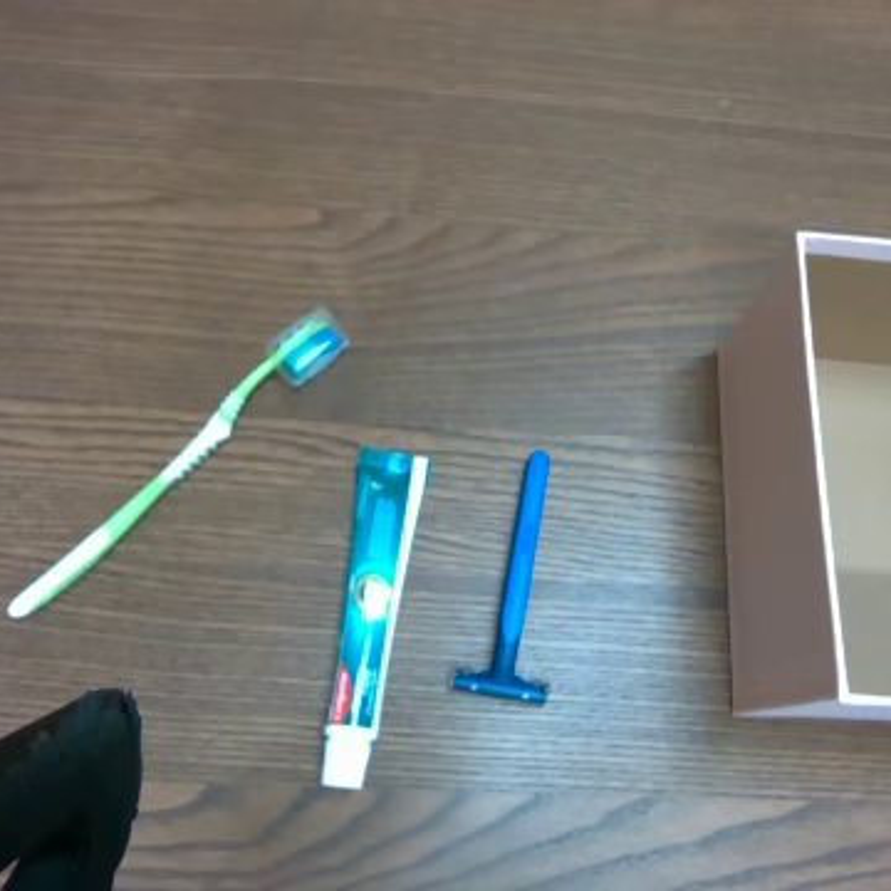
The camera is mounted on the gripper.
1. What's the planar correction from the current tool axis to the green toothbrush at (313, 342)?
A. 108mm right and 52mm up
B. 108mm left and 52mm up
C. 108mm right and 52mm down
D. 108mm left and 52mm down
D. 108mm left and 52mm down
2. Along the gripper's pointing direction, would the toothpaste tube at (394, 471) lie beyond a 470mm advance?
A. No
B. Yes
A. No
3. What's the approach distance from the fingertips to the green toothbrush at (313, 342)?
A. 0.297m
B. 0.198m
A. 0.297m
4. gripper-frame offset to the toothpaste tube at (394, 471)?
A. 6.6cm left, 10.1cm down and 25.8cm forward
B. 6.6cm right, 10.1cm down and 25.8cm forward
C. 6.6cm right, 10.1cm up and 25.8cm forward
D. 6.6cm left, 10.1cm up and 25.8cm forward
A. 6.6cm left, 10.1cm down and 25.8cm forward
